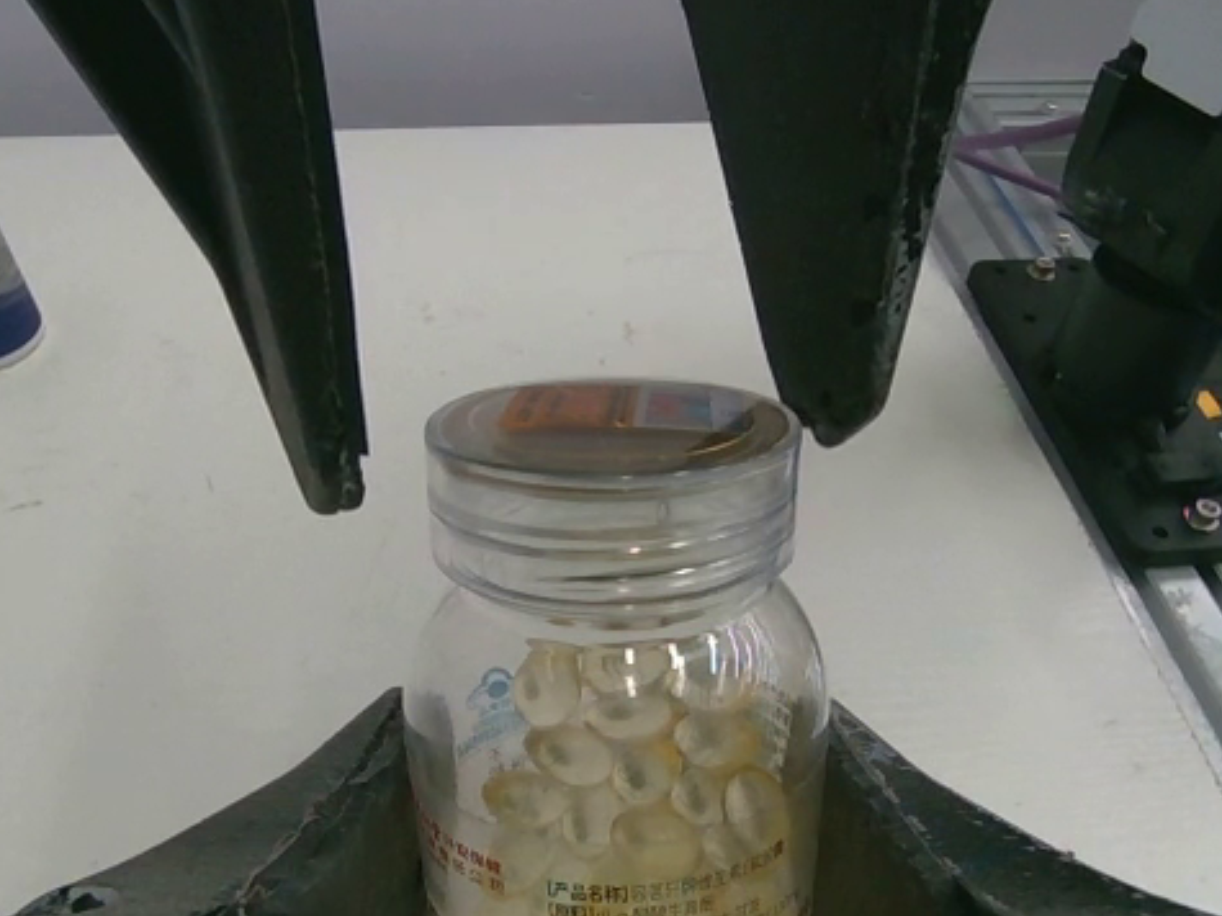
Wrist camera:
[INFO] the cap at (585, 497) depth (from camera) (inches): 3.6
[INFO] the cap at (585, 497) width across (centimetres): 3.7
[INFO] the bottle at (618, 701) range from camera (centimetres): 10.1
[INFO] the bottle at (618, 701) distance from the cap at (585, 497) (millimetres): 22
